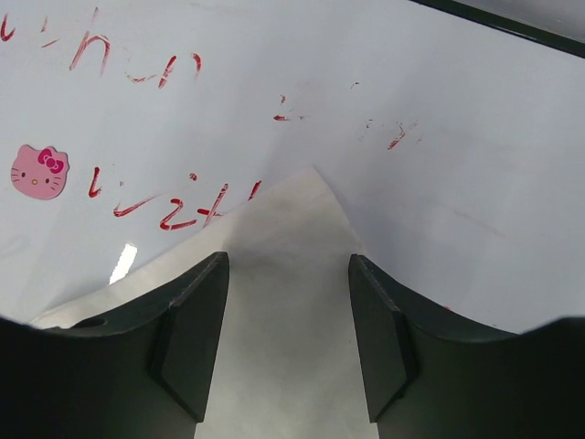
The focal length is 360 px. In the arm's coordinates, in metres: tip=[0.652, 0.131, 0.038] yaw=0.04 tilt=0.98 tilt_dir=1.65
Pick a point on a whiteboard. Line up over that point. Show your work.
Whiteboard: at (437, 121)
Going straight down, the gripper lands at: (288, 262)
Error right in the picture ~ 0.065 m
Error up in the picture ~ 0.061 m
Picture right, in the arm's axes = (cos(yaw), sin(yaw)) = (cos(0.04), sin(0.04)) = (0.999, 0.040)
Picture up, in the arm's axes = (-sin(yaw), cos(yaw)) = (-0.040, 0.999)
Move = error right * picture right + error up * picture up = 0.065 * (0.999, 0.040) + 0.061 * (-0.040, 0.999) = (0.062, 0.064) m
New position = tip + move = (0.652, 0.131) + (0.062, 0.064) = (0.714, 0.195) m
Distance to move = sqrt(0.062**2 + 0.064**2) = 0.089 m
Already lined up (within 0.02 m)? 0.089 >= 0.02, so no
